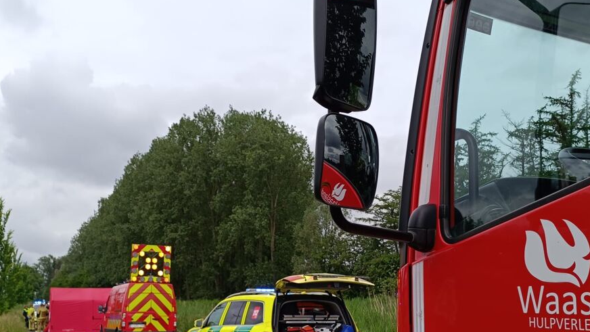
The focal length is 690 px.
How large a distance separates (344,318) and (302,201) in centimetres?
4536

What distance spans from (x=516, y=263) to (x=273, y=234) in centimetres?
5481

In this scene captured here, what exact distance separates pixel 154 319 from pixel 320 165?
22.8 m

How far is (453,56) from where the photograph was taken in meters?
2.48

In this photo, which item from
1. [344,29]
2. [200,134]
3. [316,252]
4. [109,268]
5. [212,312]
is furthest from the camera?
[109,268]

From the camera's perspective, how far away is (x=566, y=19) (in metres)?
2.08

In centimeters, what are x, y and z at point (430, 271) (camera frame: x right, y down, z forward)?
(47, 37, 238)

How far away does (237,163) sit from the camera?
186ft

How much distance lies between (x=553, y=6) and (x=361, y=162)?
77 centimetres

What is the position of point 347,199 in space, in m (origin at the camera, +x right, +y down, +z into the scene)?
(0.16, 0.10, 2.12)

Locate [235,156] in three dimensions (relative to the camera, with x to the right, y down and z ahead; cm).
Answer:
(-491, -78, 5714)

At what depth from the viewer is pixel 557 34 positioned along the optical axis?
2091 millimetres

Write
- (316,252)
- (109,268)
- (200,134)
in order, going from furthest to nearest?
(109,268), (200,134), (316,252)

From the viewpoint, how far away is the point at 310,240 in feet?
171

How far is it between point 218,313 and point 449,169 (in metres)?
10.7

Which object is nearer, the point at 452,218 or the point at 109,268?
the point at 452,218

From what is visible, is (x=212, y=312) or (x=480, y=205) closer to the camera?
(x=480, y=205)

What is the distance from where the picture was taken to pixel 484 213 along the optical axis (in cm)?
223

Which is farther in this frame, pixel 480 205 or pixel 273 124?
pixel 273 124

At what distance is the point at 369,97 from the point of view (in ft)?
7.32

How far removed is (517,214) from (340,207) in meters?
0.53

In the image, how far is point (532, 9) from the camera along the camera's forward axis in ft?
7.19

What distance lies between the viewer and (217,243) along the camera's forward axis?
59212 millimetres
